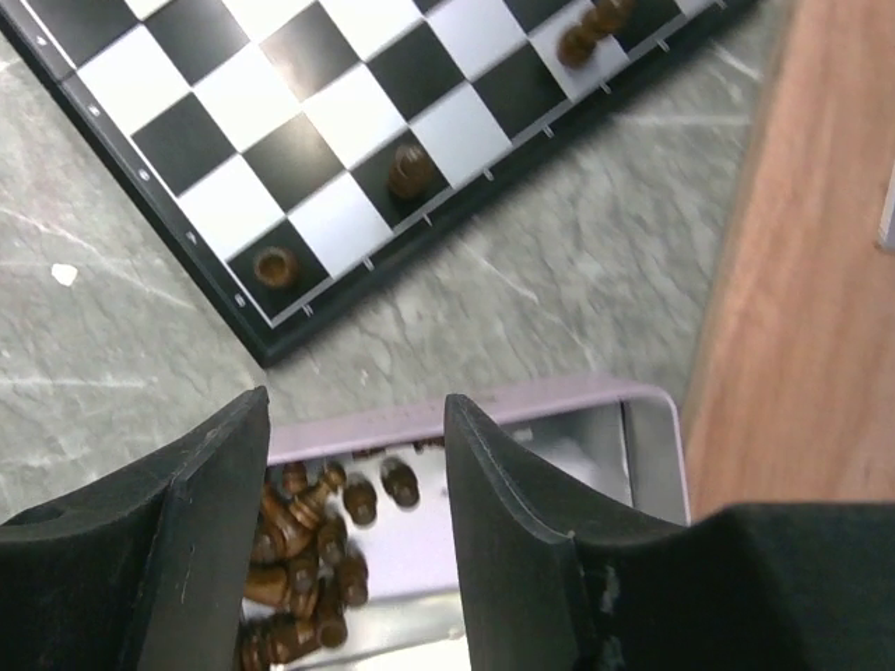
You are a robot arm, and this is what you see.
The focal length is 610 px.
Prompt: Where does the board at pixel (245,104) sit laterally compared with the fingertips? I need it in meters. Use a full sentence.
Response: The left-right offset of the board at pixel (245,104) with respect to the end effector is 0.049 meters to the left.

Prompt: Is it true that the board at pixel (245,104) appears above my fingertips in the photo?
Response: Yes.

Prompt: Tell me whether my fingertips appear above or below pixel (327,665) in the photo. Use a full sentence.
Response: The fingertips appear above pixel (327,665) in the photo.

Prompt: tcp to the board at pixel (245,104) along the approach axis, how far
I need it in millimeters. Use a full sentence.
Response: In the gripper's forward direction, the gap from the tips to the board at pixel (245,104) measures 147 millimeters.

